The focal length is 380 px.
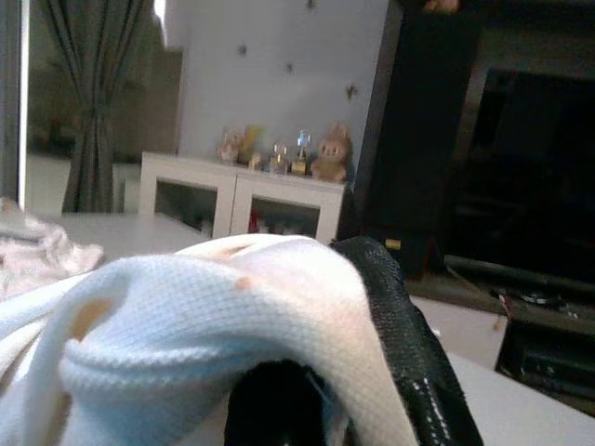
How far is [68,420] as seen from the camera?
0.198 ft

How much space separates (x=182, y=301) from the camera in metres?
0.06

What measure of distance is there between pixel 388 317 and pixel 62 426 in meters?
0.06

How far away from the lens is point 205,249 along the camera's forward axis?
94mm

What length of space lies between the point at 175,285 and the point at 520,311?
139.3 centimetres

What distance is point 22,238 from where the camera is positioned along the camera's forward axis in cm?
70.6

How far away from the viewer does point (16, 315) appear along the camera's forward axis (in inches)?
3.64

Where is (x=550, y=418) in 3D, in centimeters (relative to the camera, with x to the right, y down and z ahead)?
(31.5, 24.8, 46.8)

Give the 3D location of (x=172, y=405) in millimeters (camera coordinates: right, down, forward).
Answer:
(-18, 27, 54)

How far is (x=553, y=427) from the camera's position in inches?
17.62

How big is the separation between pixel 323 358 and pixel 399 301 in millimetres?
18

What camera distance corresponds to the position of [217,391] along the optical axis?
5.7 cm

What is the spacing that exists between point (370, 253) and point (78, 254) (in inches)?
30.55

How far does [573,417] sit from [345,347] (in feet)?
1.94

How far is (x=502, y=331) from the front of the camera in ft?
4.04

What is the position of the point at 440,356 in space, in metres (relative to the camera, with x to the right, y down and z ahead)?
(0.024, 0.023, 0.062)

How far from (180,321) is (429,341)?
0.04 metres

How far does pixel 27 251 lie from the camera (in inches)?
23.24
